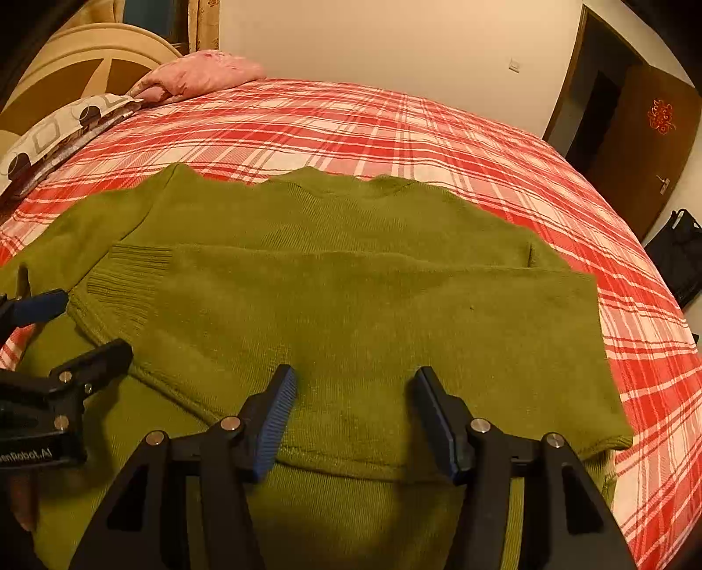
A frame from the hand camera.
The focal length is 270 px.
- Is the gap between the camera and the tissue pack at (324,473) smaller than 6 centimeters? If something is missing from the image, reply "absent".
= absent
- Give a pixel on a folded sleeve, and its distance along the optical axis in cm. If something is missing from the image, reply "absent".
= (351,316), 13 centimeters
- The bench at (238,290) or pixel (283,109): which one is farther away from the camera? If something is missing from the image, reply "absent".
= absent
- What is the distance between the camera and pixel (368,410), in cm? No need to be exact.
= 11
